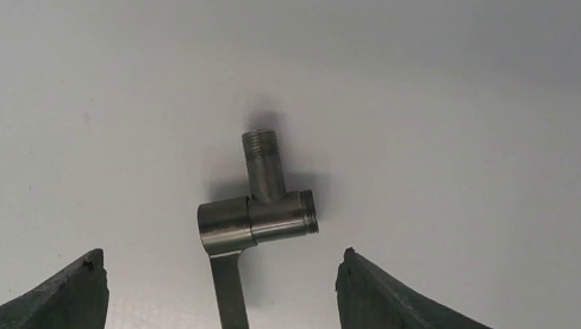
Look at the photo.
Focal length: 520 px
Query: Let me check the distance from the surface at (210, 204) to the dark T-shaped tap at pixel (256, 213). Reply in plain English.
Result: The 3D distance between the surface at (210, 204) and the dark T-shaped tap at pixel (256, 213) comes to 2.8 centimeters.
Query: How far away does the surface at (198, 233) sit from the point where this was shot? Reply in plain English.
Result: The z-distance from the camera to the surface at (198, 233) is 30.8 centimeters.
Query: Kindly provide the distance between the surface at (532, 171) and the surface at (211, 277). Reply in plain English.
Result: As the crow flies, the surface at (532, 171) to the surface at (211, 277) is 18.9 centimeters.
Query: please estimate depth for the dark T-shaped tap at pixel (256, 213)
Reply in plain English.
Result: The z-distance from the camera to the dark T-shaped tap at pixel (256, 213) is 27.9 centimeters.
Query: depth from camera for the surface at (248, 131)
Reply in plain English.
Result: The depth at the surface at (248, 131) is 30.3 centimeters.
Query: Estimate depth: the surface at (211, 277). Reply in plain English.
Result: The surface at (211, 277) appears at a camera distance of 30.8 centimeters.
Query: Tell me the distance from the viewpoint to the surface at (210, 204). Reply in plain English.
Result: The camera is separated from the surface at (210, 204) by 28.6 centimeters.
